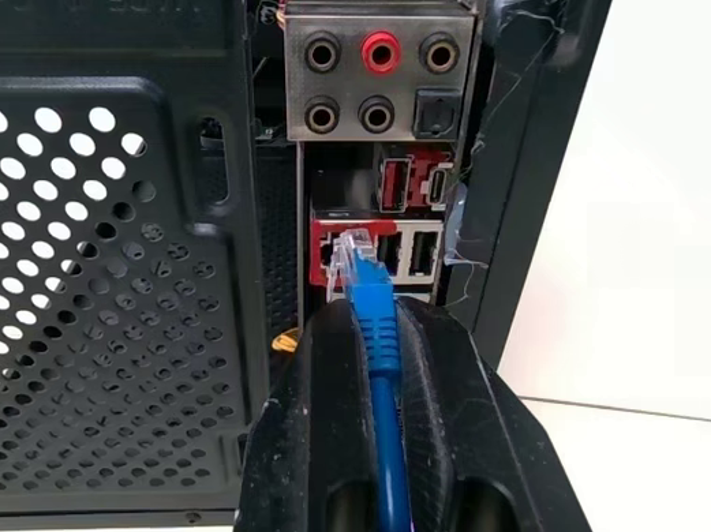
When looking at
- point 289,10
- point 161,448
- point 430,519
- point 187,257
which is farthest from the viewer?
point 161,448

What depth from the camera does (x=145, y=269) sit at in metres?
0.13

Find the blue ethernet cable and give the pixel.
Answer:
[375, 336]

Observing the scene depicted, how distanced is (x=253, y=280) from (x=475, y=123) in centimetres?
6.5

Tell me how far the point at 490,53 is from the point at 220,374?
0.11 metres

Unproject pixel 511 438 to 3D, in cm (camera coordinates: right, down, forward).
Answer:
(1.8, 2.0, 6.3)

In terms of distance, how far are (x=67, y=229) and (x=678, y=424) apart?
26.7 centimetres

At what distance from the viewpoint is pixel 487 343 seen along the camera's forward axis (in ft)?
0.53

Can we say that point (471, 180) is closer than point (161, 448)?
Yes

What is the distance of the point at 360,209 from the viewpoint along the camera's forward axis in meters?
0.13

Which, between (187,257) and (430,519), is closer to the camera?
(430,519)

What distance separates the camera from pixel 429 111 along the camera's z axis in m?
0.12

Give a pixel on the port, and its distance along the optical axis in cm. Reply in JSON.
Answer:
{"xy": [326, 251], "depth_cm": 13.6}

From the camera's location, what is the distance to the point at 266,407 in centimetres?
6.9

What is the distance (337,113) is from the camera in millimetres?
116

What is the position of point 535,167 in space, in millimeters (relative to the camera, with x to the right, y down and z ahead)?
(41, -23, 127)

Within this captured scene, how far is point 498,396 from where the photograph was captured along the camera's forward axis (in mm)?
68

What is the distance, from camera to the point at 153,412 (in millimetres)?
164

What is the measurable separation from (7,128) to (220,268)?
2.17 inches
